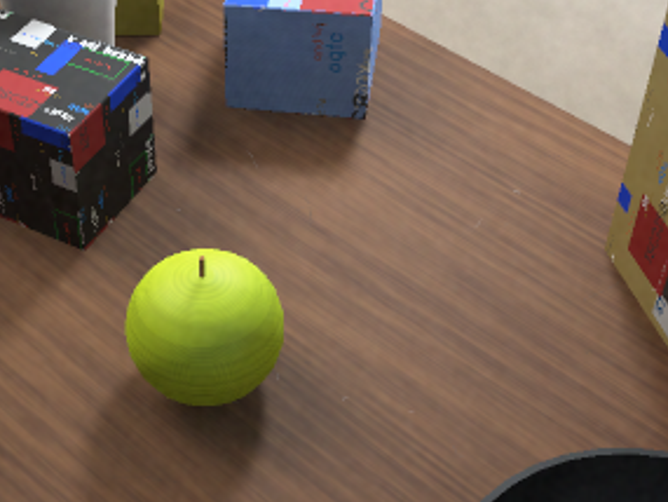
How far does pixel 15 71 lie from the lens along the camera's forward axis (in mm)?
626

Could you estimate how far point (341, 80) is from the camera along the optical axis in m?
0.71

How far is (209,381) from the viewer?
0.54 meters

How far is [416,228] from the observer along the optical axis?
66.5cm
